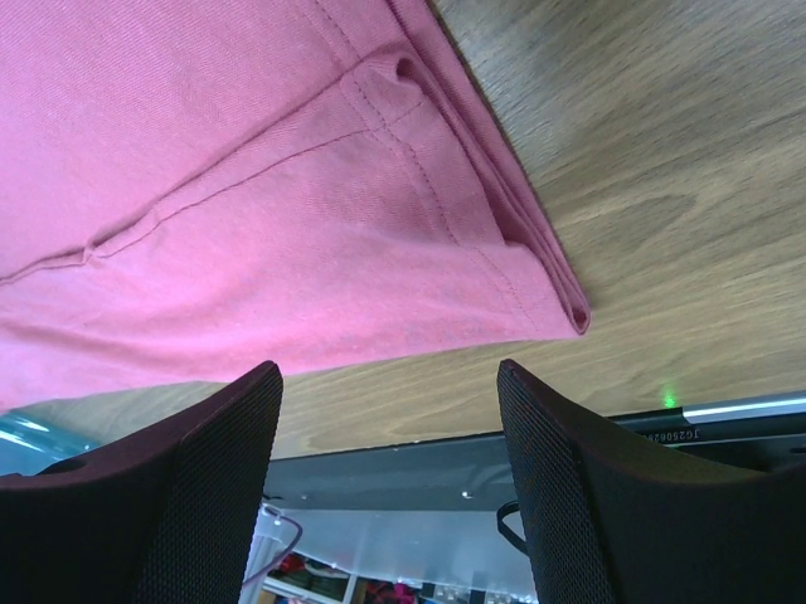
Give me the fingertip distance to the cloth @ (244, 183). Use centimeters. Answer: Approximately 8.6 cm.
